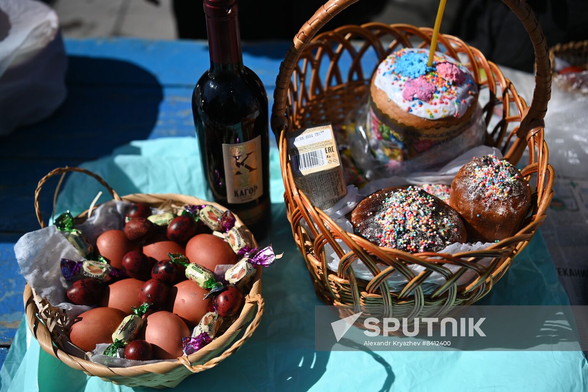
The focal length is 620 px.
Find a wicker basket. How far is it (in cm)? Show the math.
Position in the image: (152, 372)
Edges: (25, 288), (242, 343)
Span in pixels = √((242 − 25)² + (343 − 288)²) = 224 px
Actual span ≈ 19.5 cm
Distance from the camera = focal length × actual span / span in pixels = 620 × 19.5 / 224 = 54.0 cm
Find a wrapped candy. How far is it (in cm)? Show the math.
Position in the image: (90, 269)
Edges: (60, 267), (126, 274)
Span in pixels = √((126 − 60)² + (274 − 267)²) = 66 px
Actual span ≈ 6.4 cm
Distance from the camera = focal length × actual span / span in pixels = 620 × 6.4 / 66 = 60.1 cm
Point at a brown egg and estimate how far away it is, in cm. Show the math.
Position in the image: (95, 327)
Edges: (72, 341), (123, 311)
Span in pixels = √((123 − 72)² + (341 − 311)²) = 59 px
Actual span ≈ 5.4 cm
Distance from the camera = focal length × actual span / span in pixels = 620 × 5.4 / 59 = 56.7 cm
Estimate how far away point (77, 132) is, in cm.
85.2
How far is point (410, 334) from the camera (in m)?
0.619
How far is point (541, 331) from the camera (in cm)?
62.2
